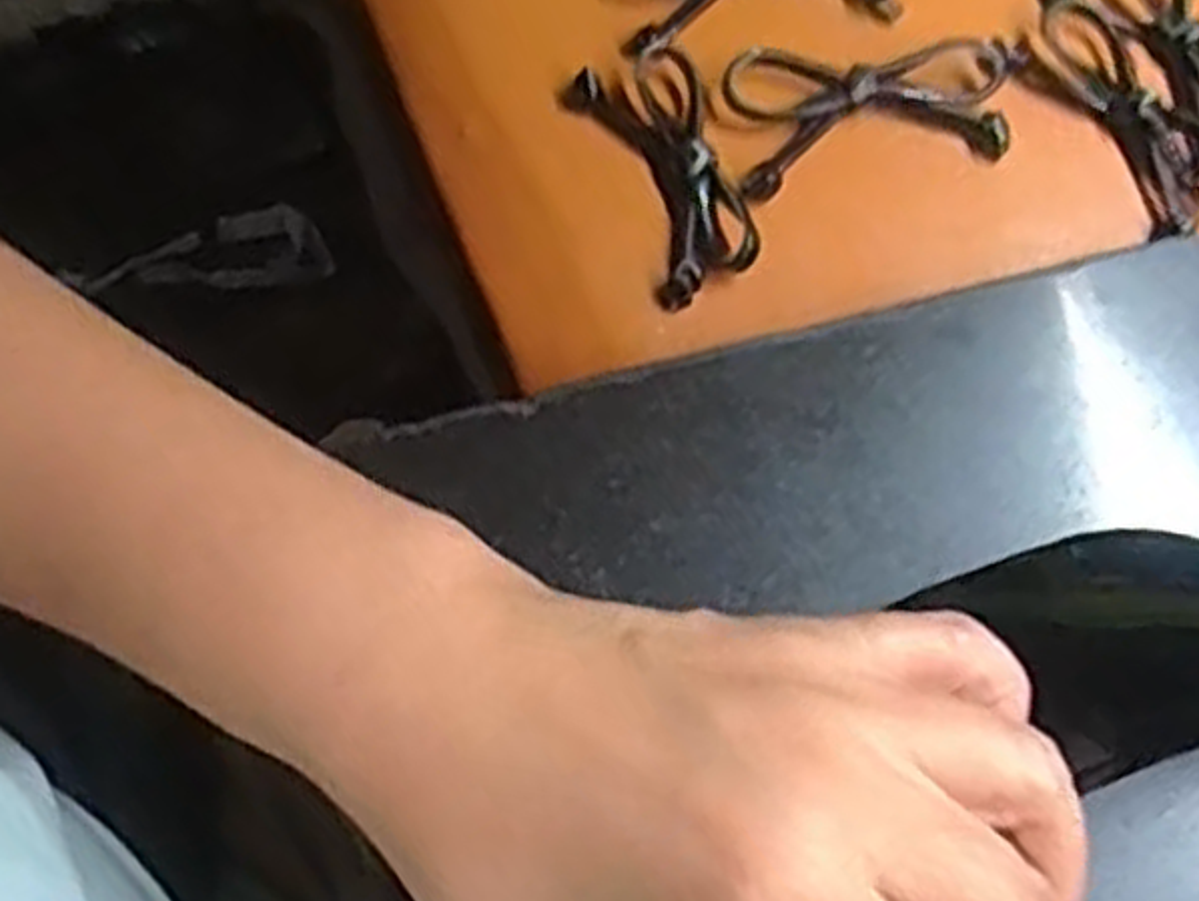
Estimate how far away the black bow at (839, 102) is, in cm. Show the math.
Edges: (723, 106), (1007, 55)
Actual span ≈ 8.0 cm
Span in the image = sqrt((1007 - 723)^2 + (106 - 55)^2) = 289 px
Focal length ≈ 1410 px
Distance = focal length * actual span / span in the image = 1410 * 8.0 / 289 = 39.0 cm
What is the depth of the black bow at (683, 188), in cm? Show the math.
Edges: (584, 67), (697, 296)
Actual span ≈ 7.0 cm
Span in the image = sqrt((697 - 584)^2 + (296 - 67)^2) = 255 px
Distance = focal length * actual span / span in the image = 1410 * 7.0 / 255 = 38.7 cm
